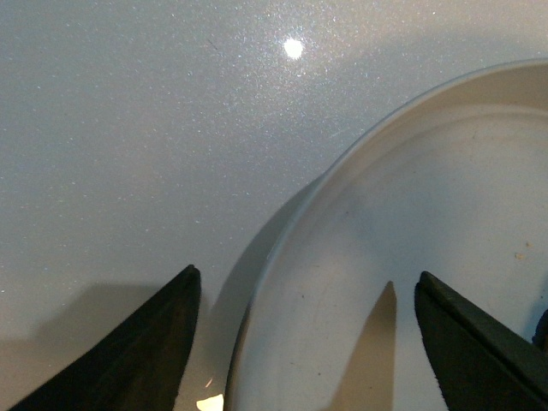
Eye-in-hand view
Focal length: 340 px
**The plate @ (445,188) sideways from the fingers: how far (cm)?**
4.8 centimeters to the right.

**How far in front of the end effector tip, along its axis, is the plate @ (445,188) (cm)?**
2.4 centimeters.

**What vertical correction in the tool frame aligns the tool tip with the plate @ (445,188) (cm)?**
1.9 centimeters up.

